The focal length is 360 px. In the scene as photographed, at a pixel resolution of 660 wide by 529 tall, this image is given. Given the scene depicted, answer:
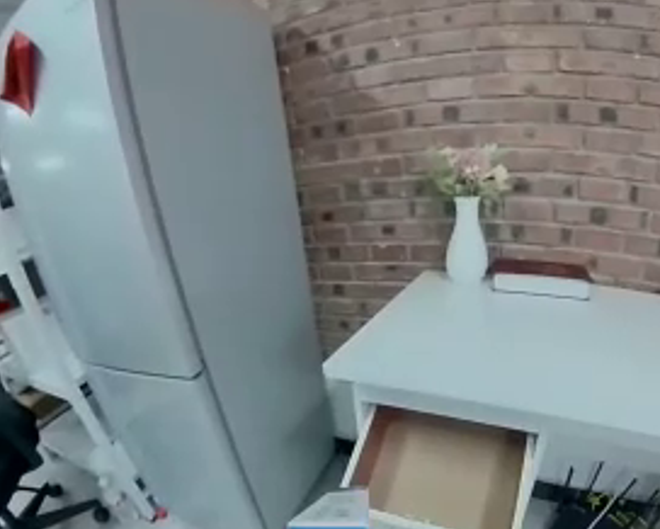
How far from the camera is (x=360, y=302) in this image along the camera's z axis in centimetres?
128.0

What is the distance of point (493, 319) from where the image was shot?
73.5cm

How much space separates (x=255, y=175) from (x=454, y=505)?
918 millimetres

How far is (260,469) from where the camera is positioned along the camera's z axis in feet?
3.136

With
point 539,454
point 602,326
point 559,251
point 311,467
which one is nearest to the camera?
point 539,454

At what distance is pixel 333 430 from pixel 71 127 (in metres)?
1.333

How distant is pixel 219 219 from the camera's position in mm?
883

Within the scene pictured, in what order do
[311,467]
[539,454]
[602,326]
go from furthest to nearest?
[311,467] > [602,326] > [539,454]

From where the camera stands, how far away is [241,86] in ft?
3.185

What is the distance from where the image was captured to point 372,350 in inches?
25.59

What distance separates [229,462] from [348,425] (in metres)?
0.659

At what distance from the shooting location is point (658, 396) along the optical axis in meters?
0.435

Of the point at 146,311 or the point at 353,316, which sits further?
the point at 353,316

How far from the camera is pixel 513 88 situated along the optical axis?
0.932 metres

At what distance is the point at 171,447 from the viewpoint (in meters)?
0.913

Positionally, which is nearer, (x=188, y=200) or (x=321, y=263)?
(x=188, y=200)

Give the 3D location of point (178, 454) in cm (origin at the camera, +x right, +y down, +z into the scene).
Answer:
(-45.0, 52.3, 91.1)

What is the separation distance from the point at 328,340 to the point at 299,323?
9.21 inches

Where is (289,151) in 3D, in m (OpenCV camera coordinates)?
(-0.118, -0.344, 1.169)

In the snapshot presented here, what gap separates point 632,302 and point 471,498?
650 mm

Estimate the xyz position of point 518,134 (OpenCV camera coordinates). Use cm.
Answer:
(47.7, -36.2, 95.2)

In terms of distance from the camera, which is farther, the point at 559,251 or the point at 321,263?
the point at 321,263

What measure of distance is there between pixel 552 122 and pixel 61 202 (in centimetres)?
118.1
